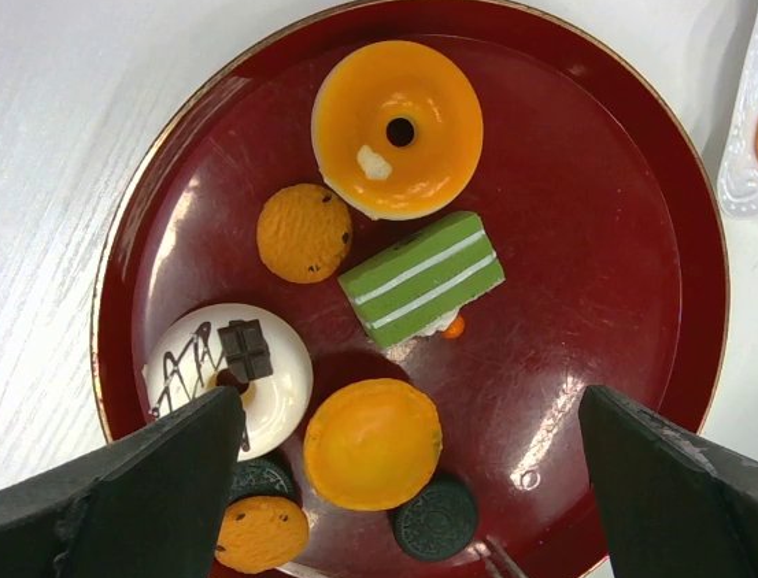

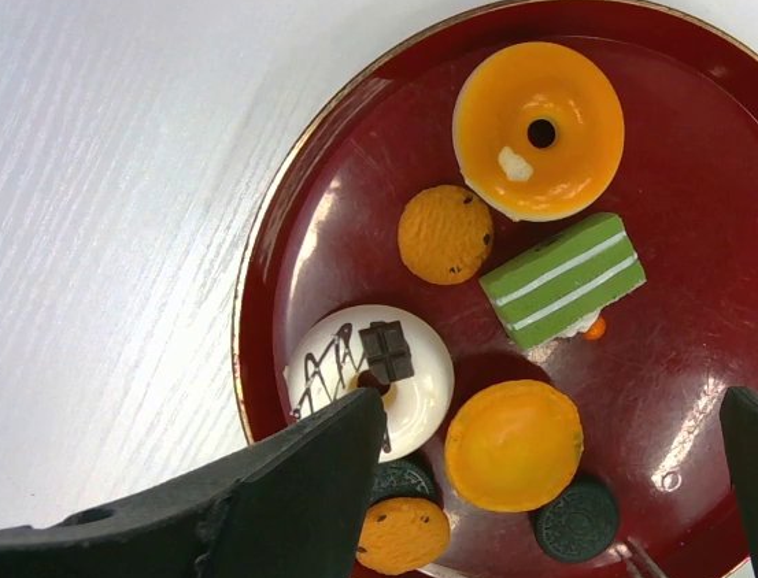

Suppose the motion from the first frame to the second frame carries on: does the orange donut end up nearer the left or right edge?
right
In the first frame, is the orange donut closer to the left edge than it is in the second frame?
yes
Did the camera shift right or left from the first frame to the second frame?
left
